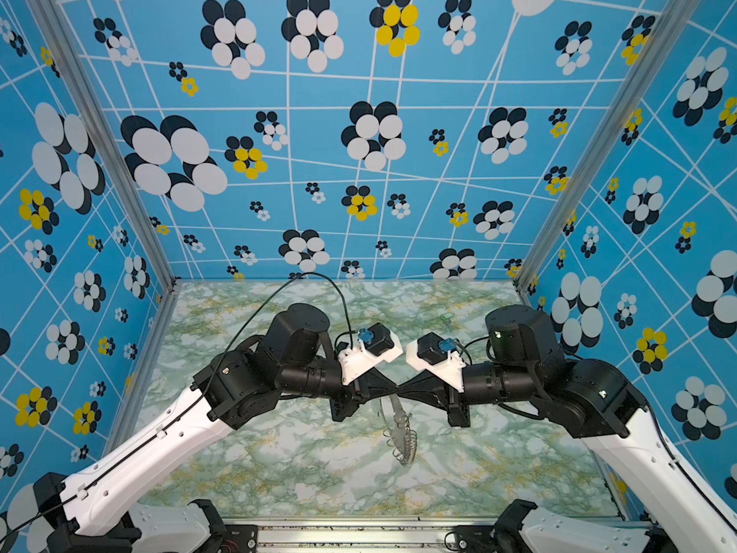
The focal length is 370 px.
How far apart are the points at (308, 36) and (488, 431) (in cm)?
97.2
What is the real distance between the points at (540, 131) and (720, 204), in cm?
39.1
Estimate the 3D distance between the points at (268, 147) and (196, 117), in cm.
17.7
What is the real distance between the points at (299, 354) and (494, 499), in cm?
64.6
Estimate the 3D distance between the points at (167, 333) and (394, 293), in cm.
71.2
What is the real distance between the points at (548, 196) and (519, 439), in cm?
65.5
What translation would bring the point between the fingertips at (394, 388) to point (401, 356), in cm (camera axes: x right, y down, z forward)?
-0.7, -6.0, -8.5
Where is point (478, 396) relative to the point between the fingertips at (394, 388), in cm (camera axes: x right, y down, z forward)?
9.8, -0.4, -7.2
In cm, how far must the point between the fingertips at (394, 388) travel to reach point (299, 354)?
19.4
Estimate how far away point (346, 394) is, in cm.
49.7
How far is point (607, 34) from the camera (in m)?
0.74
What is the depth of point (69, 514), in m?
0.38
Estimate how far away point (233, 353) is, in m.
0.46
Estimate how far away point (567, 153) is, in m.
0.92
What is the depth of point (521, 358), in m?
0.45
